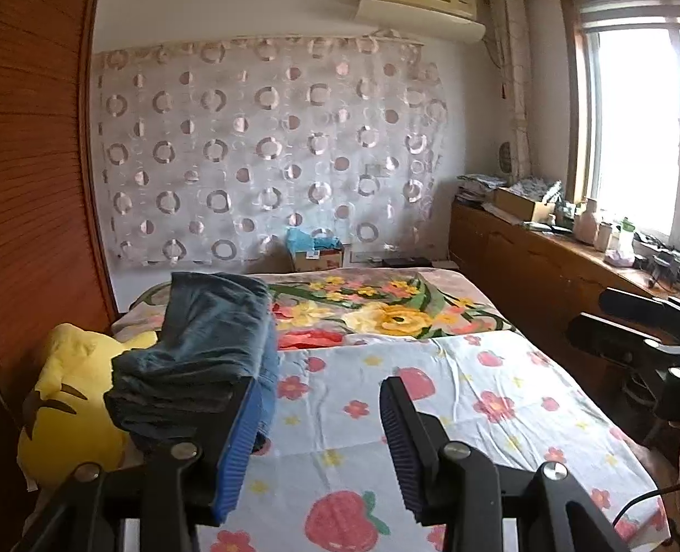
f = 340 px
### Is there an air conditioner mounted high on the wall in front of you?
Yes, near the top.

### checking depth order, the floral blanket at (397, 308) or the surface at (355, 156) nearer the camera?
the floral blanket at (397, 308)

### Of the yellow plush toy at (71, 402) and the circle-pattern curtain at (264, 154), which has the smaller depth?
the yellow plush toy

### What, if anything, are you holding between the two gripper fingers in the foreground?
There is nothing held between your gripper fingers.

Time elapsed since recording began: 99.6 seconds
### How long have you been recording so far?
99.6 seconds

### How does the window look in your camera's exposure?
Overexposed, bright white

